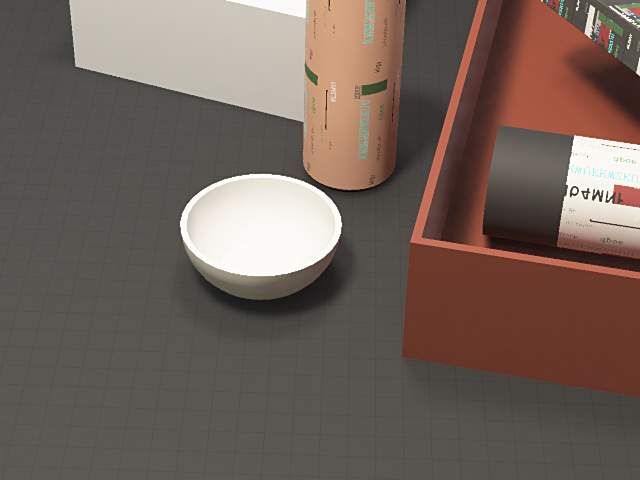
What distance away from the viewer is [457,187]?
0.893 metres

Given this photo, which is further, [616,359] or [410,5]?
[410,5]

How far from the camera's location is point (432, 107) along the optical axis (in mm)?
958

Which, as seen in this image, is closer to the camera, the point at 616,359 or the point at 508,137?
the point at 616,359

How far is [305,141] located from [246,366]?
0.527ft

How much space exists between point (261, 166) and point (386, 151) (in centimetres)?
7.7

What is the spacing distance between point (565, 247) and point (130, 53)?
29.8 cm

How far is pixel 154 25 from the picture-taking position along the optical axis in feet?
3.083

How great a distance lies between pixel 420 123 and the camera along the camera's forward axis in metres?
0.945

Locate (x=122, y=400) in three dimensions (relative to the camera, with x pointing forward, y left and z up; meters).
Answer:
(0.763, 0.096, -0.078)

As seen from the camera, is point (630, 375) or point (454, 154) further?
point (454, 154)

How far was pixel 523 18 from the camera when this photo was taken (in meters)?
1.033

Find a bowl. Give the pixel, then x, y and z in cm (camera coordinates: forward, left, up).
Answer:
(261, 235), at (85.2, 3.2, 0.2)

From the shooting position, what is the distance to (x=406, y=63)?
0.994 meters

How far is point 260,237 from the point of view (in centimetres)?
85.1

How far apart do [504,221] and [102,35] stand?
0.947 feet

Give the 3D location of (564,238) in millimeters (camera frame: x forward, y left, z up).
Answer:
(827, -128, 1)

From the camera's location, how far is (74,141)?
92.4 centimetres
